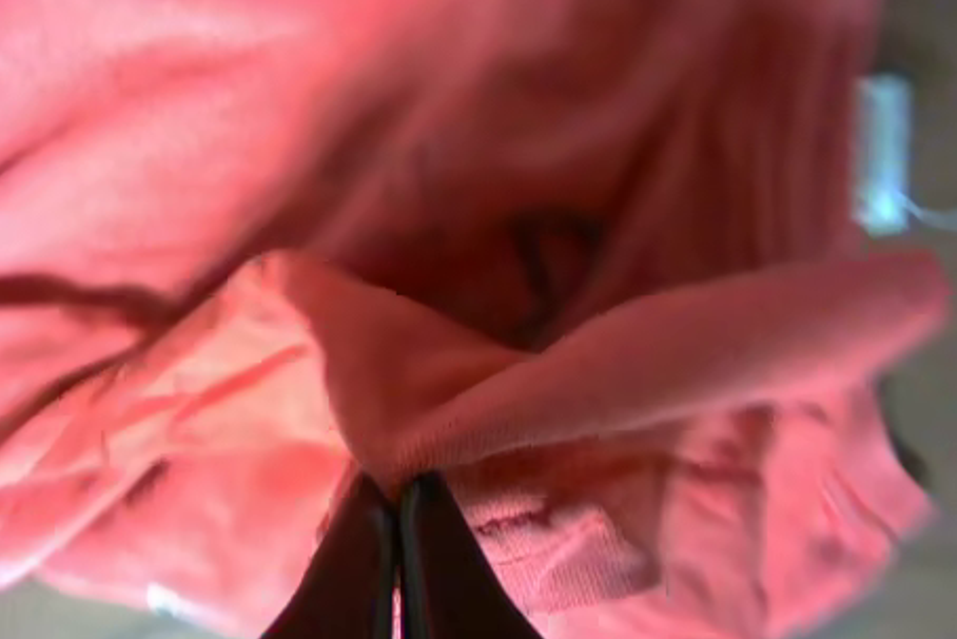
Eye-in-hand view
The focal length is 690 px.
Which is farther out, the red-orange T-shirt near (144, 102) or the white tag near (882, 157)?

The red-orange T-shirt

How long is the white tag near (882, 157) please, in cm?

3.5 centimetres

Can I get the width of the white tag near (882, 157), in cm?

1.1 centimetres

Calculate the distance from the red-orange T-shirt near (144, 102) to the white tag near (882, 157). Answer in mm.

171 millimetres

